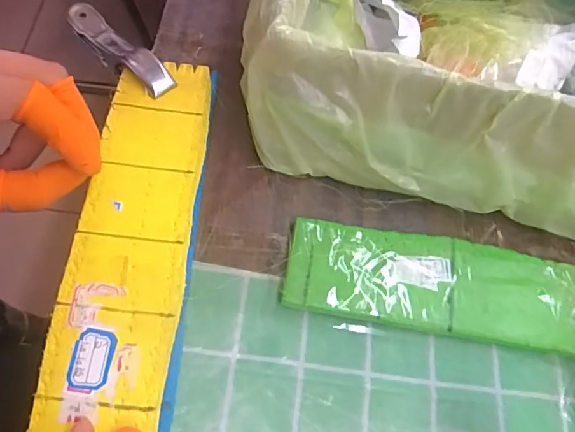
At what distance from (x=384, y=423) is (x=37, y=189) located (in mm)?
227

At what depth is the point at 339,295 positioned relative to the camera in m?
0.27

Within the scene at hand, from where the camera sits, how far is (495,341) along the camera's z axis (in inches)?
10.92

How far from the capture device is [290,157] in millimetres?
301

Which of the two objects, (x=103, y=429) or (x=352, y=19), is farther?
(x=352, y=19)

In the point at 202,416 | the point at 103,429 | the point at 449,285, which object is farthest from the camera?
the point at 449,285

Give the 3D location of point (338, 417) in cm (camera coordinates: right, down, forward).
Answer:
(2.8, 11.0, 26.0)

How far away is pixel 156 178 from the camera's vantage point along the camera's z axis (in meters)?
0.28

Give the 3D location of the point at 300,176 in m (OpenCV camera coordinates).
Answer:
(0.009, -0.026, 0.314)

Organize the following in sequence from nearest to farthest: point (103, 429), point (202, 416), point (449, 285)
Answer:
1. point (103, 429)
2. point (202, 416)
3. point (449, 285)

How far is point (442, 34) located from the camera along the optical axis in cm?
29.6

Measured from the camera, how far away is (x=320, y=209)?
1.014 ft

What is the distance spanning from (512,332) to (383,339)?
0.07 metres

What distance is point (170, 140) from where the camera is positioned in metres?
0.29

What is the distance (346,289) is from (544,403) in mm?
131

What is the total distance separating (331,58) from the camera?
0.791ft

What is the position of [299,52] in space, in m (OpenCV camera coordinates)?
(0.006, -0.083, 0.241)

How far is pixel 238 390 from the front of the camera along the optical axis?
26.0 centimetres

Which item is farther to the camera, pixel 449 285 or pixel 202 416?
pixel 449 285

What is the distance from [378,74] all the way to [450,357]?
0.17m

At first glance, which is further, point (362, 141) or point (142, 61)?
point (142, 61)

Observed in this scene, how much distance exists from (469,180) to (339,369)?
133mm

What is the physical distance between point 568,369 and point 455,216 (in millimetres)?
110
